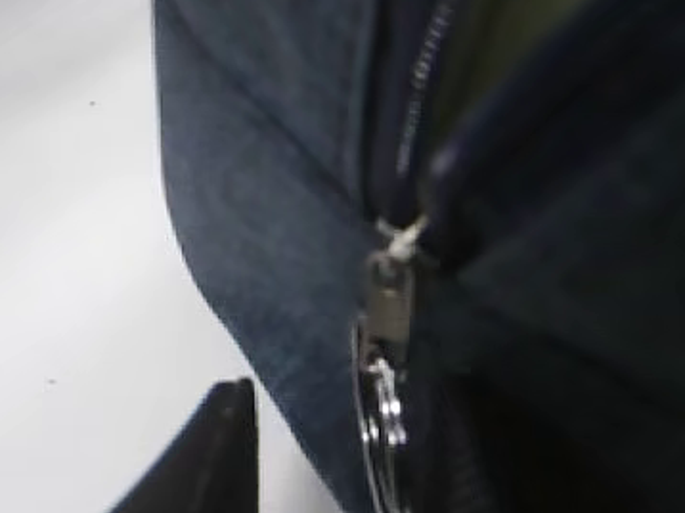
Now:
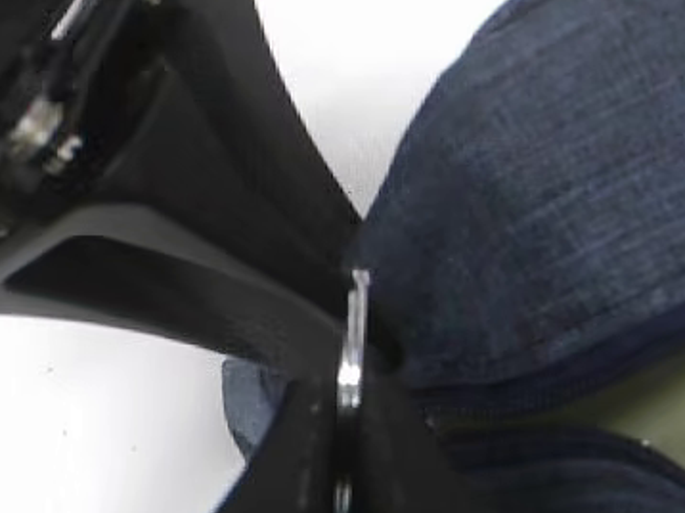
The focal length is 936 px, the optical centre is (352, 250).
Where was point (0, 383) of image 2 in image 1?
out of view
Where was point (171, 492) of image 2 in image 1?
[97, 407]
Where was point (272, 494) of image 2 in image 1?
on the gripper
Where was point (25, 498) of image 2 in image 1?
out of view
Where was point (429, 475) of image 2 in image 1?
on the gripper
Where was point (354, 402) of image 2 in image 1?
on the gripper
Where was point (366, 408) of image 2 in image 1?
on the gripper
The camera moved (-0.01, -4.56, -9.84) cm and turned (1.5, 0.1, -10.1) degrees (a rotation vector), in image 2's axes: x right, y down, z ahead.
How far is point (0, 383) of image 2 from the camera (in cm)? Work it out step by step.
Same point in image 1: out of view, so can't triangulate
Estimated depth ≈ 29.2 cm
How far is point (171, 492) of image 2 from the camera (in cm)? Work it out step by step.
Same point in image 1: (97, 407)
Lens distortion: small
Without the rotation = (97, 407) rotated by (-1.5, -0.1, 10.1) degrees = (68, 385)
Disparity in y = 385 - 492 = -107 px
Pixels from centre = 385 - 250 = 135 px
Depth = (focal length · move down - pixels from centre · move ahead) / disparity = (936 · (-4.56) - 135 · (-9.84)) / (-107) = (-4268.16 - (-1328.4)) / (-107) = -2939.76 / (-107) = 27.5 cm
